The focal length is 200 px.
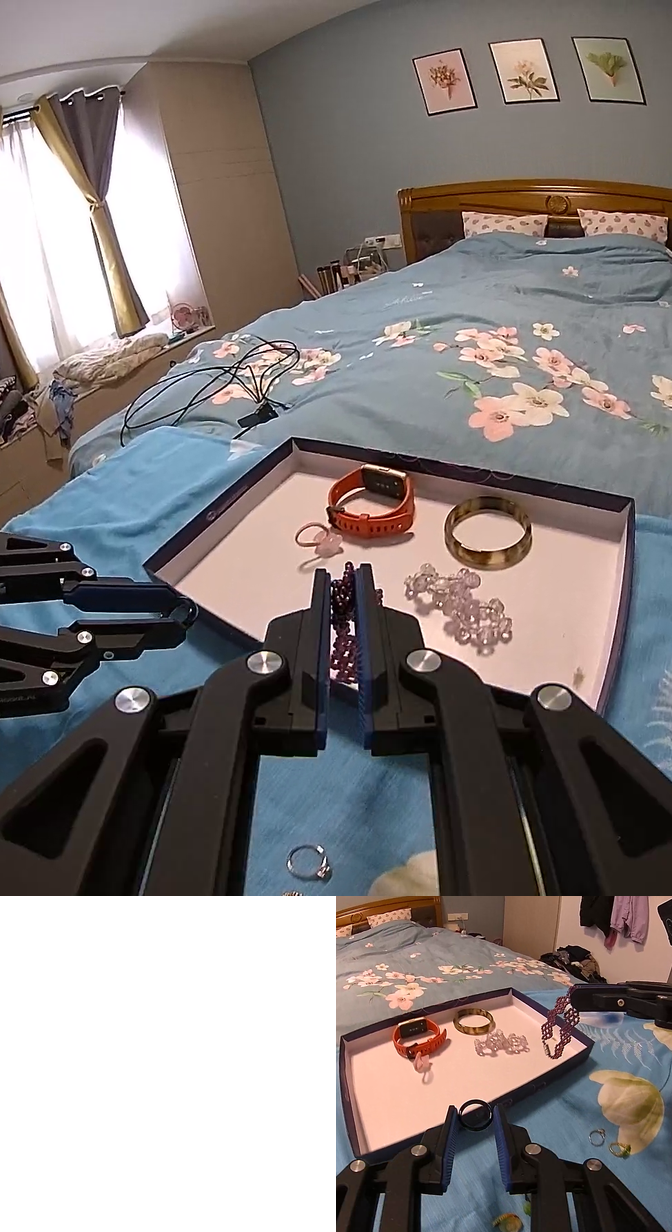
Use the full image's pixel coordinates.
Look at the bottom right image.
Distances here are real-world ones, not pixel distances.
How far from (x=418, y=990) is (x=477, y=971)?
331 mm

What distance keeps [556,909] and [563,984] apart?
1488 millimetres

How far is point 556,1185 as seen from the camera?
0.198 ft

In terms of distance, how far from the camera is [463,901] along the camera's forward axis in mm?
1762

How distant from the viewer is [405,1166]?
2.48 inches

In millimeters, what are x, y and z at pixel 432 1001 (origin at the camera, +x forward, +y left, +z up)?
(474, 177, 157)

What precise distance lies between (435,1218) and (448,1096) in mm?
124

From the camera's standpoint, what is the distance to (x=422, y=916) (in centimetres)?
154.0

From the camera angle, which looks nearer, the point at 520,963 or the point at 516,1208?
the point at 516,1208

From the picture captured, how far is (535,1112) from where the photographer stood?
20.7 centimetres

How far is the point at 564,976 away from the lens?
2.668 feet

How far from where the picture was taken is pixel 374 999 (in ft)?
1.39

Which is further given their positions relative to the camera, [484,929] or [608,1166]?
[484,929]

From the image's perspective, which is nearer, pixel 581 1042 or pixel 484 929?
pixel 581 1042

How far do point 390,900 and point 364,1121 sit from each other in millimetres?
2211

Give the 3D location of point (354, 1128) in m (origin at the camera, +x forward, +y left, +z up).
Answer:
(0.138, 0.129, -0.059)

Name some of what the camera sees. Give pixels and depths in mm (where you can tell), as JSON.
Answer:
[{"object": "silver ring", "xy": [597, 1138]}, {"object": "pink ring", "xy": [421, 1065]}, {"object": "orange watch", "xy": [419, 1037]}, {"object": "dark blue tray", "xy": [516, 1072], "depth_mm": 244}, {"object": "black ring", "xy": [475, 1115]}, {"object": "brown bangle", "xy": [473, 1020]}]

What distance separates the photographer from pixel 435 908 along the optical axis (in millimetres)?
1590
